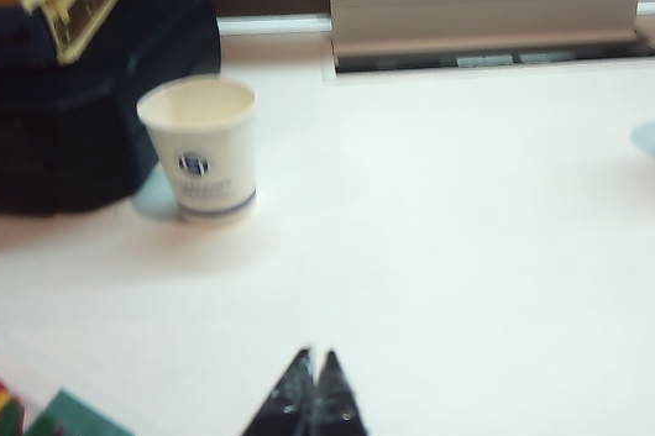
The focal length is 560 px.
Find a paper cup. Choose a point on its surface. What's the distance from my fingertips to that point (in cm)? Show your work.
Where the fingertips would meet: pixel (315, 373), depth ≈ 9.5 cm
Paper cup: pixel (193, 140), depth ≈ 33.6 cm
Forward = object depth − fingertip depth = 33.6 − 9.5 = 24.1 cm
Right of the fingertips ≈ -9.7 cm
Down from the fingertips ≈ -4.3 cm
Straight-line distance = √(forward² + right² + down²) = √(24.1² + (-9.7)² + (-4.3)²) = 26.3 cm
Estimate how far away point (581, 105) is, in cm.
52.6
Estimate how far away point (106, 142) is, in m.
0.383
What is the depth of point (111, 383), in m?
0.284
